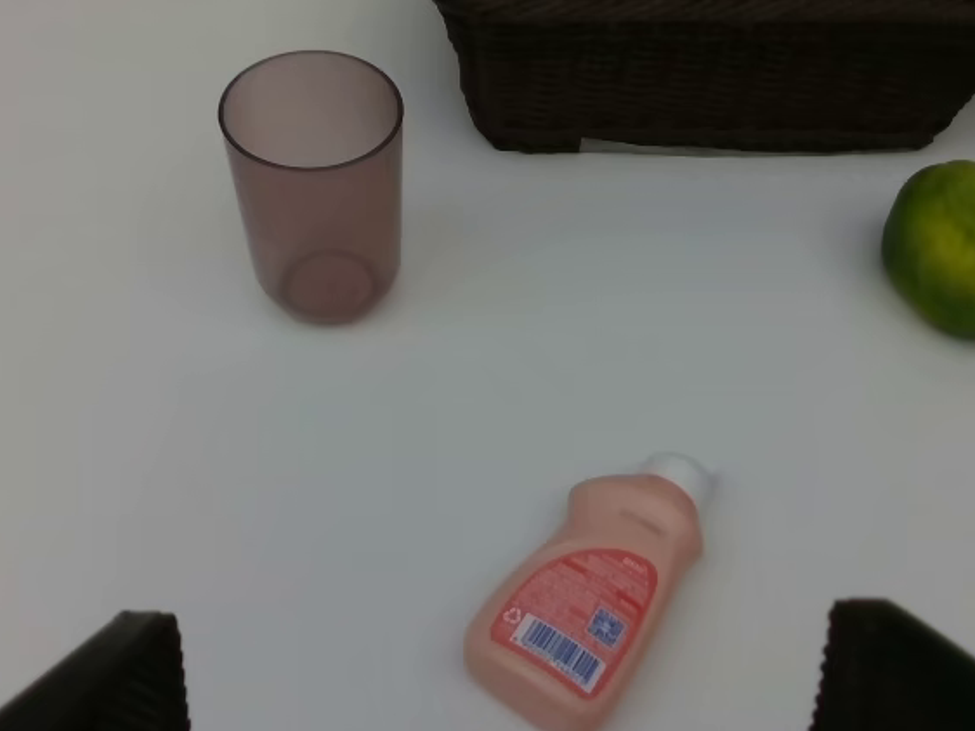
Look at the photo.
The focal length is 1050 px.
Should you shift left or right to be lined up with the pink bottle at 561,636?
right
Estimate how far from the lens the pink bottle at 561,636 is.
35.5 centimeters
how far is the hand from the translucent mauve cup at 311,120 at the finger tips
35.1 centimeters
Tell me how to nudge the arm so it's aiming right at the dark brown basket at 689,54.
right by 9.6 centimeters and up by 2.6 centimeters
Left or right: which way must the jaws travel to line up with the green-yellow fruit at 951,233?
right
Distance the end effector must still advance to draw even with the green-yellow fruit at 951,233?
33.6 centimeters
